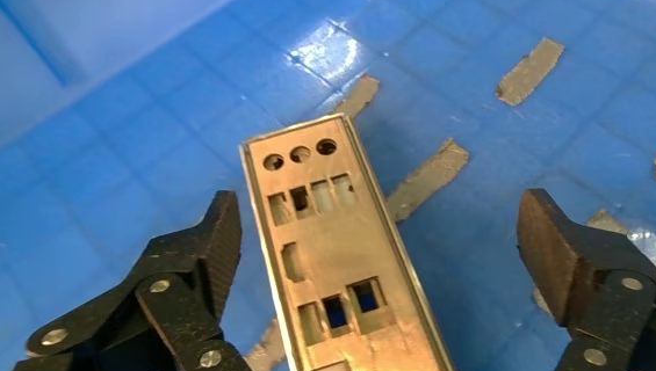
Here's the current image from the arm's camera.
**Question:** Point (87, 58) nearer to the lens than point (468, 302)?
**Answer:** nope

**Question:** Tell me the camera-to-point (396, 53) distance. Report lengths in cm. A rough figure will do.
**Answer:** 25

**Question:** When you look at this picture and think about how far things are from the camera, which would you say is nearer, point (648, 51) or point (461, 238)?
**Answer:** point (461, 238)

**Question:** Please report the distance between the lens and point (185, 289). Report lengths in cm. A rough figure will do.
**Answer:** 11

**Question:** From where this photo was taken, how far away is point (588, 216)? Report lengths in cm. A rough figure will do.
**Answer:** 19

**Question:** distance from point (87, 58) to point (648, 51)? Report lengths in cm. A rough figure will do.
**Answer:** 27

